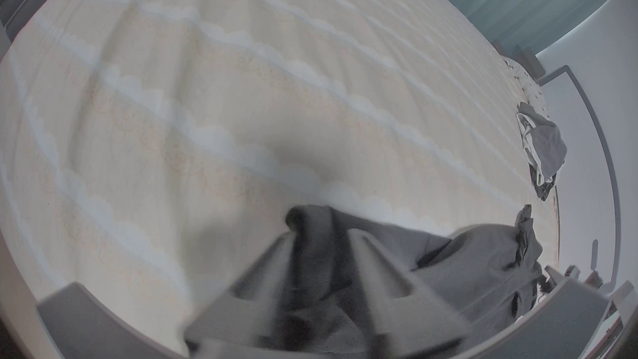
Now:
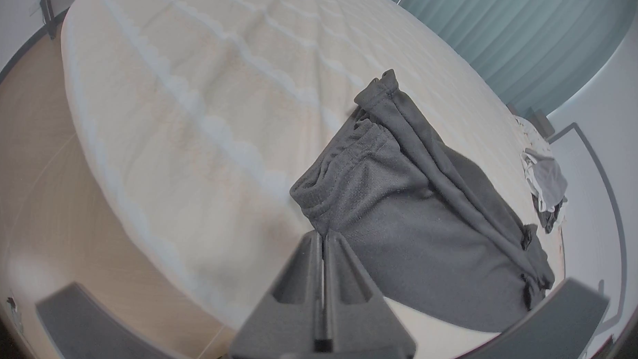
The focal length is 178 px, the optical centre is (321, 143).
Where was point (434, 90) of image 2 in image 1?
[420, 80]
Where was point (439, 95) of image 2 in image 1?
[428, 85]
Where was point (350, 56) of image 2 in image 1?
[254, 88]
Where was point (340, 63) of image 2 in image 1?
[228, 124]
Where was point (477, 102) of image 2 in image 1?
[470, 62]
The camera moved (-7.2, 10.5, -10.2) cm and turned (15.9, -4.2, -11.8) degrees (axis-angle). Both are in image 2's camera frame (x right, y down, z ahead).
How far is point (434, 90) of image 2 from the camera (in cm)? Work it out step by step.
In image 1: (420, 80)
Lens distortion: too large to triangulate
Estimated depth ≈ 29.9 cm
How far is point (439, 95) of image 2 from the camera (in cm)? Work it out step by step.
In image 1: (428, 85)
Lens distortion: too large to triangulate
Estimated depth ≈ 30.0 cm
